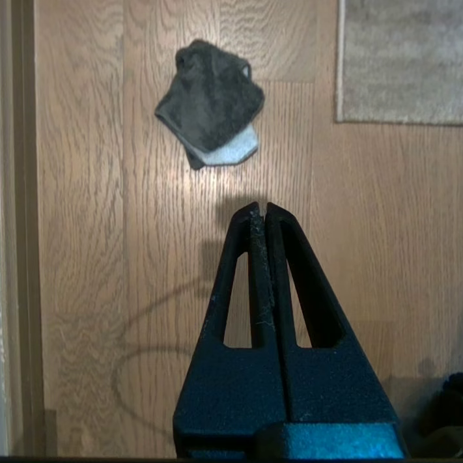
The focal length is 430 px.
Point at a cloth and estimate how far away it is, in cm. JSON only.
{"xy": [211, 100], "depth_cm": 52.0}
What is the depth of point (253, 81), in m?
0.565
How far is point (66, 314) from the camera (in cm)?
60.0
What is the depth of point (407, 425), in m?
0.617
